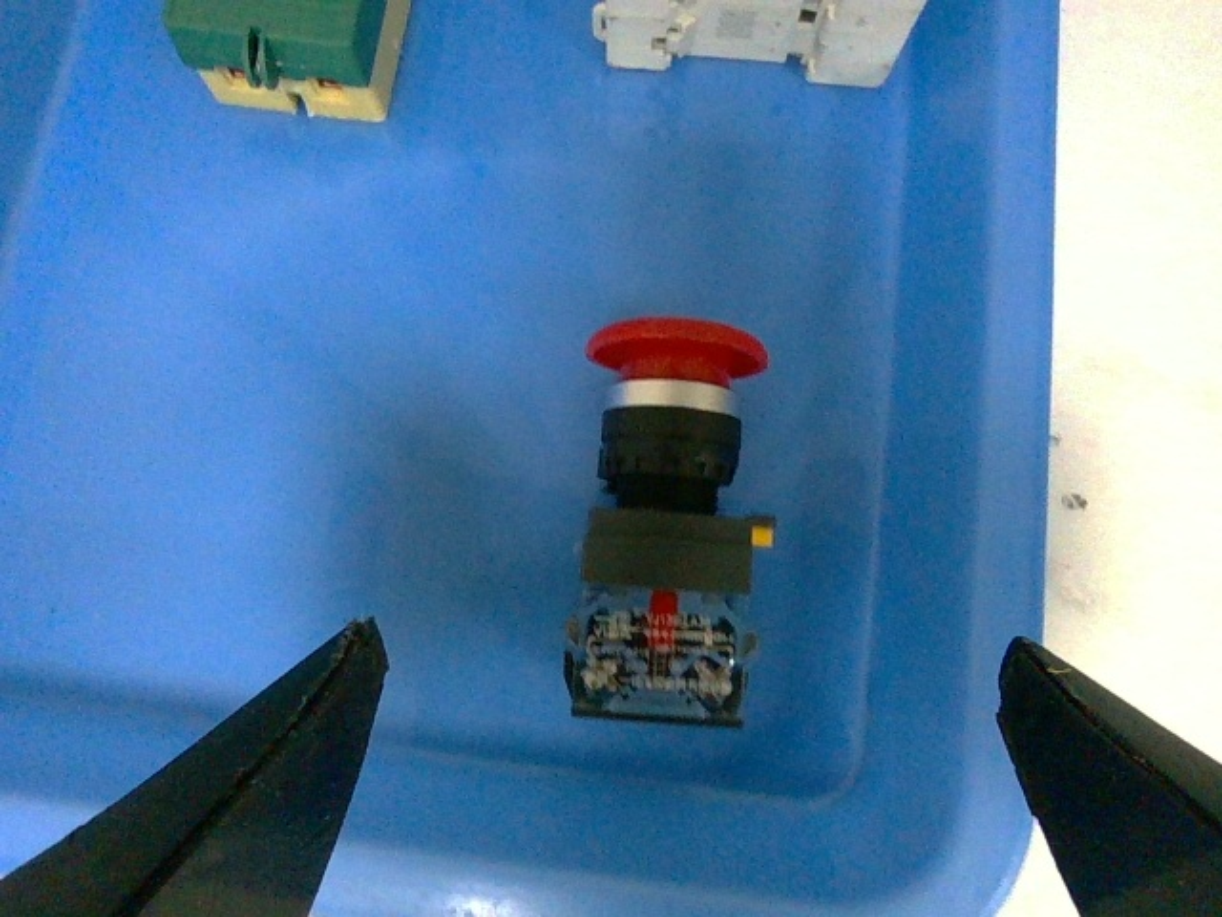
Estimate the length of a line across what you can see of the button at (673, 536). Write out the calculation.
Actual span ≈ 7.6 cm
Edge pixels: (660, 721), (689, 317)
Span in the image = sqrt((689 - 660)^2 + (721 - 317)^2) = 405 px
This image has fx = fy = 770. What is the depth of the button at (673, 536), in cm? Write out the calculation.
Depth = focal length * actual span / span in the image = 770 * 7.6 / 405 = 14.4 cm
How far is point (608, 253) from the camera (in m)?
0.190
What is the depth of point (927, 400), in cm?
17.1
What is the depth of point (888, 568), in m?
0.172
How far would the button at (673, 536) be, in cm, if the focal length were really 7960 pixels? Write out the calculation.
Depth = focal length * actual span / span in the image = 7960 * 7.6 / 405 = 149.4 cm
